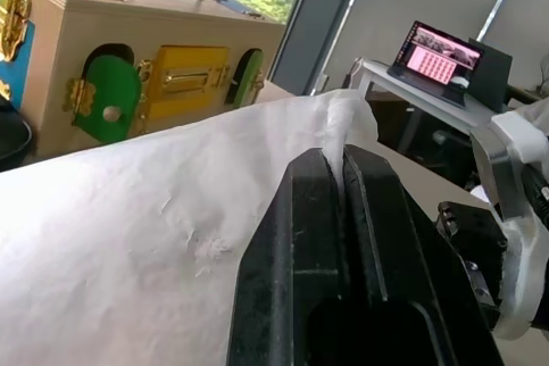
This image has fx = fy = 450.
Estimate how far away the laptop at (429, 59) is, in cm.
159.0
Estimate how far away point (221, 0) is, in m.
0.533
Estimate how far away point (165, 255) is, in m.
0.087
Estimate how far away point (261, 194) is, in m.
0.096
